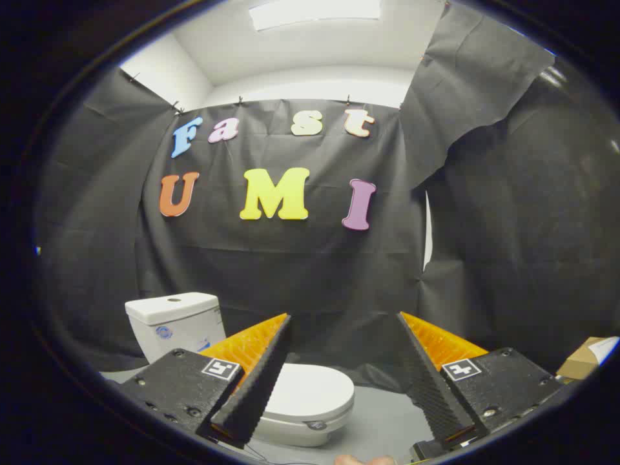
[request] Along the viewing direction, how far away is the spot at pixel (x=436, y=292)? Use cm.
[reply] 70.6cm or so.
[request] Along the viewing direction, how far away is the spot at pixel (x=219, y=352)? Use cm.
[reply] 9.2cm or so.
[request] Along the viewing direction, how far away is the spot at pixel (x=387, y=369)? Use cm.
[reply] 89.3cm or so.
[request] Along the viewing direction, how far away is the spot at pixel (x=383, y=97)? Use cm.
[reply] 108.7cm or so.
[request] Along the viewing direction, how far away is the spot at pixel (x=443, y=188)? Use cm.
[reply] 68.5cm or so.
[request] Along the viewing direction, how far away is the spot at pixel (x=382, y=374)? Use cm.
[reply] 88.6cm or so.
